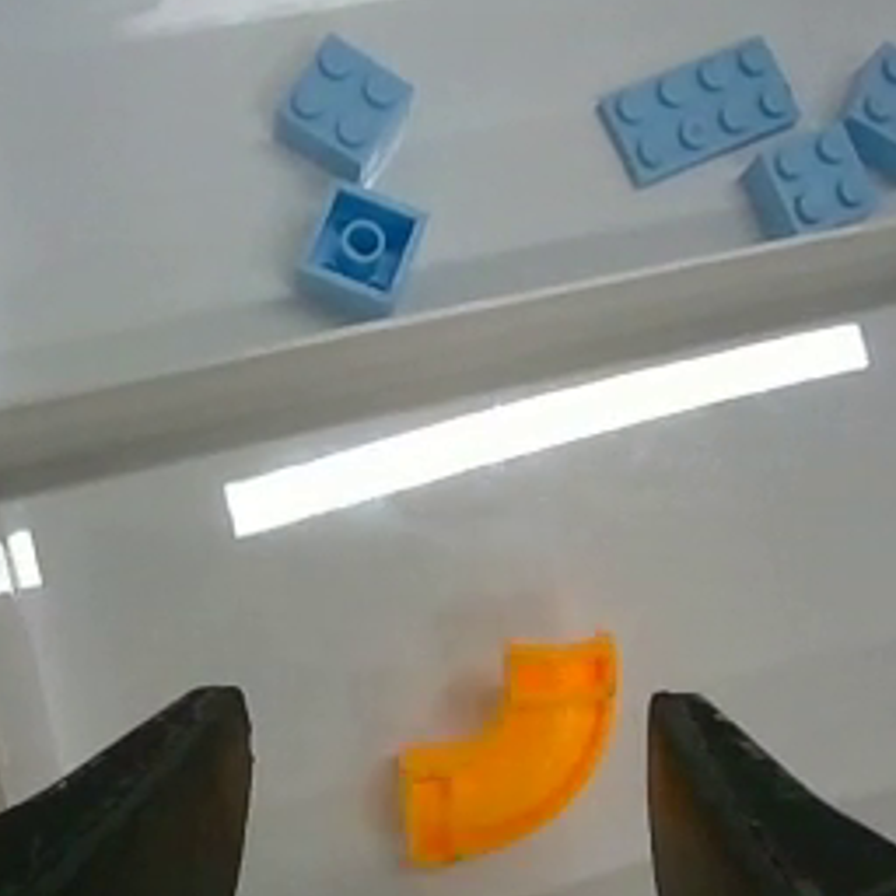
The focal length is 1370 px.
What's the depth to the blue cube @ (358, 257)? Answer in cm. 20.8 cm
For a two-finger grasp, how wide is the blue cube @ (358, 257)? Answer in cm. 1.6 cm
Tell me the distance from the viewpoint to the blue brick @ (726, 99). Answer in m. 0.231 m
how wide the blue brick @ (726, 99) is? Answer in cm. 1.6 cm
